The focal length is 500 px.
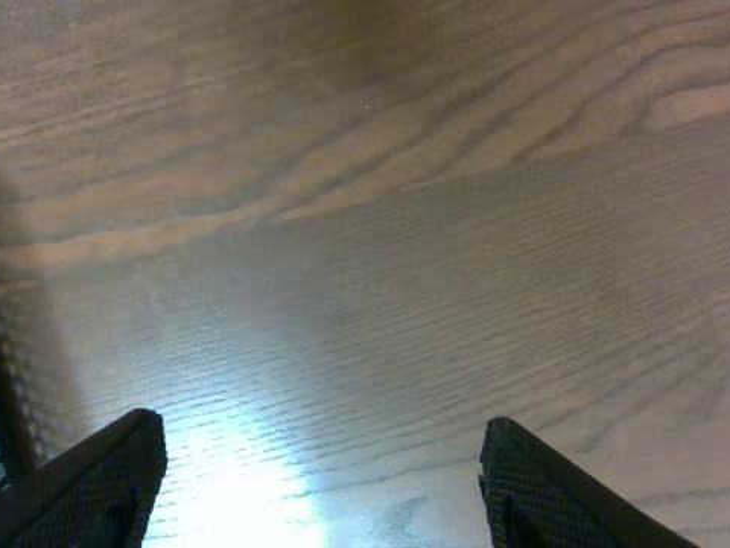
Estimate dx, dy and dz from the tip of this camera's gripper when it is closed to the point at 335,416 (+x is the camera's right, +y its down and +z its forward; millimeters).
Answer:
(-9, 50, 198)

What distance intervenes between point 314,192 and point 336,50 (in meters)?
0.08

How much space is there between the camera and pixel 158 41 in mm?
263

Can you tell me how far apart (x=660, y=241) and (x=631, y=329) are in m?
0.06

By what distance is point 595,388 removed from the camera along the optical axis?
309 mm

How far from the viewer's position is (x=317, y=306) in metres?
0.29

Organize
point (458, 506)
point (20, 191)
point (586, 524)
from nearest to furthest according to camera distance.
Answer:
point (586, 524), point (20, 191), point (458, 506)

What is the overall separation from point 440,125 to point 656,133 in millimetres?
127

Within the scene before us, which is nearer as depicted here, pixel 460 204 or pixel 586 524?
pixel 586 524

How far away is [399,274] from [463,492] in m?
0.14

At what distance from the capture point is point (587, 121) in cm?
29.5

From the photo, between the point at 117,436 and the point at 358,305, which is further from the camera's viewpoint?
the point at 358,305

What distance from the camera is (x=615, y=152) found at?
298mm

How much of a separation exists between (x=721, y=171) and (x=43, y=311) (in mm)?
403

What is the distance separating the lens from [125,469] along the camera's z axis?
8.1cm

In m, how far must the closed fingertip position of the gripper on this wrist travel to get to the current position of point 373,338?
0.20

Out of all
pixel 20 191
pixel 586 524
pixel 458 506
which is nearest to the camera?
pixel 586 524

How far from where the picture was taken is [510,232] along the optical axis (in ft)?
0.97

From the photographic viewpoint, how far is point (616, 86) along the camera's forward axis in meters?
0.29

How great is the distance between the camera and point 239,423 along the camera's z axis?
0.29m

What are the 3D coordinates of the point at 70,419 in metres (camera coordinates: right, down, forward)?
(-0.173, 0.086, 0.274)

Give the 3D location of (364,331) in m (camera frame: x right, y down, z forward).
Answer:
(-0.001, 0.033, 0.290)

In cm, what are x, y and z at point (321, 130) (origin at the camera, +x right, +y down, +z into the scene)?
(-2.5, -8.1, 27.8)

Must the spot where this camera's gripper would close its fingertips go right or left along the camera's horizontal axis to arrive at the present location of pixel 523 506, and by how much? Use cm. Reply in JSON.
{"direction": "right", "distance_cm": 3.5}

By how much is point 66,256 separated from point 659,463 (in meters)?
0.38

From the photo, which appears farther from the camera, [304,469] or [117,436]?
[304,469]

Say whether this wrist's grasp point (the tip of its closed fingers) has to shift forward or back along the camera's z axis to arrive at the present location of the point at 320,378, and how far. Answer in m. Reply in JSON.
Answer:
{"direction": "forward", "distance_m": 0.195}
